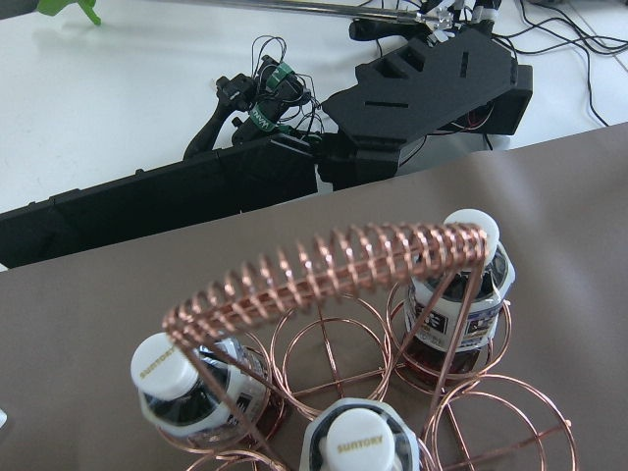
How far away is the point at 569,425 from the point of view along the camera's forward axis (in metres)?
0.391

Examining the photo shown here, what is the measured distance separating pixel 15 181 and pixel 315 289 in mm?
764

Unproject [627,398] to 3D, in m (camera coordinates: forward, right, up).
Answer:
(0.404, 0.279, -0.143)

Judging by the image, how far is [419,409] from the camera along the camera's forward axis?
16.20 inches

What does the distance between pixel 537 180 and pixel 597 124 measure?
266 mm

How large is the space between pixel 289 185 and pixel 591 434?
0.418 m

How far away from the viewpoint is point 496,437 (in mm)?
396

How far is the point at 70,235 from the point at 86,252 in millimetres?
58

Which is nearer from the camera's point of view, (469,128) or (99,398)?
(99,398)

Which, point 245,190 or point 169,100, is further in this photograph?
point 169,100

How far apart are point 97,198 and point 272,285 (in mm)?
453

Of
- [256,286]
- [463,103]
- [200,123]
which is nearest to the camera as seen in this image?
[256,286]

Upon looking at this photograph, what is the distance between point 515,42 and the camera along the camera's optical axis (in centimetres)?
78.9

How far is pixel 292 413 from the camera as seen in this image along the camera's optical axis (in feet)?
1.367

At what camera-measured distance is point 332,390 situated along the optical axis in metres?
0.425

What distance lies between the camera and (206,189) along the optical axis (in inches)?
22.15

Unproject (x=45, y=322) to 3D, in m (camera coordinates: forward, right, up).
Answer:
(0.479, -0.283, -0.088)

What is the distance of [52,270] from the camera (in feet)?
1.664

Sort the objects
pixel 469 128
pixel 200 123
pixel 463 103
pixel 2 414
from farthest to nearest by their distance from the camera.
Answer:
pixel 200 123
pixel 469 128
pixel 463 103
pixel 2 414

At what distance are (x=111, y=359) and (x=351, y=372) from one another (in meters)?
0.239

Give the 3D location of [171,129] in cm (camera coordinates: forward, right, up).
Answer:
(75.6, -23.7, 18.1)

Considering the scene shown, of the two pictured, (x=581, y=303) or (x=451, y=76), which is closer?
(x=581, y=303)

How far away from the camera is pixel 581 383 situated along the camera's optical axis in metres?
0.413
